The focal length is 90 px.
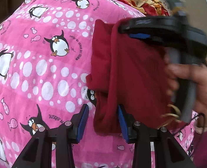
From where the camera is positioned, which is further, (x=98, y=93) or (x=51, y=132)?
(x=98, y=93)

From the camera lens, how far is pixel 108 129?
115mm

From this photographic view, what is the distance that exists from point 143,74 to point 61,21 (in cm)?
19.1

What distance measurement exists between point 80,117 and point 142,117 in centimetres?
10.1

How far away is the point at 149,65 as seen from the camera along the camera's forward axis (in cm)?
15.4

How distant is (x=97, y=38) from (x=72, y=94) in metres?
0.104

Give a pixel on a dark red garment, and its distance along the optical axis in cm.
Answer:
(127, 75), 13.4 cm

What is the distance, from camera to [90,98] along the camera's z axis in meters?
0.127

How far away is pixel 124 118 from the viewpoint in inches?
3.35

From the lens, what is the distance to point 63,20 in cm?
14.1

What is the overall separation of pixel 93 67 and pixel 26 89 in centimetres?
10.3

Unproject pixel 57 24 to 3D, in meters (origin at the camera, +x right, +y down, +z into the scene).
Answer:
(-0.093, -0.118, 0.134)

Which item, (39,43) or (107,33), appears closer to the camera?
(39,43)

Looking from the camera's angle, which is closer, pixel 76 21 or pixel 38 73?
pixel 38 73

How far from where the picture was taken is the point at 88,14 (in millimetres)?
158

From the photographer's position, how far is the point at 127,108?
127 mm

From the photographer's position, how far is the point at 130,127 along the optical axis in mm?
73

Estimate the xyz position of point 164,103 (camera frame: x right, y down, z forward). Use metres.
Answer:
(0.115, 0.036, 0.139)

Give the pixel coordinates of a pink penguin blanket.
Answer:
[44, 61]
